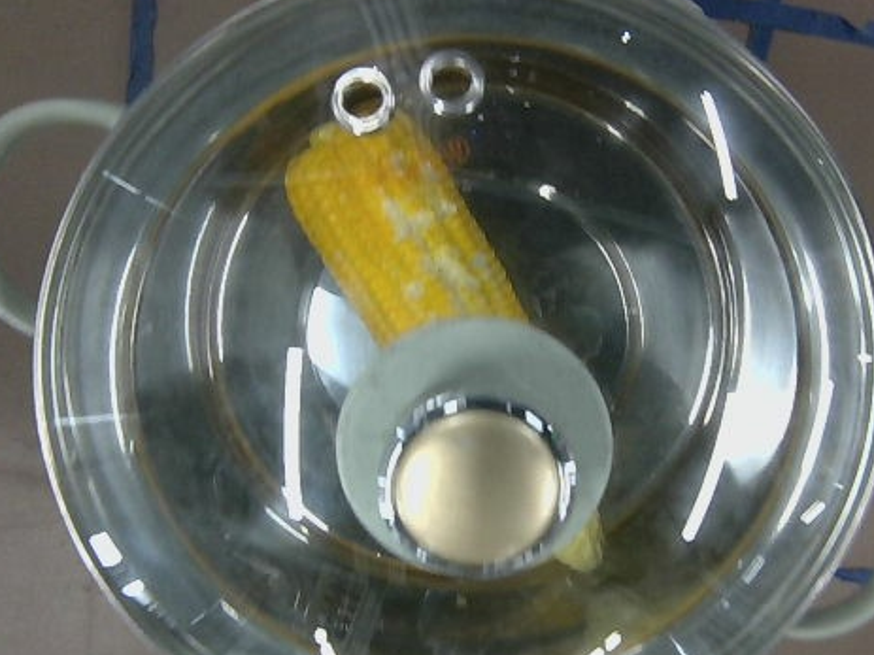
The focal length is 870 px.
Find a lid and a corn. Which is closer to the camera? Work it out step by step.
Lid: at (501, 167), depth ≈ 33.1 cm
Corn: at (384, 214), depth ≈ 27.8 cm
Comparison: 27.8 < 33.1
Closer: corn
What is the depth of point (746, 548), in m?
0.281
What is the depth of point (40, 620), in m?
0.407
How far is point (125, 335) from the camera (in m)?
0.253
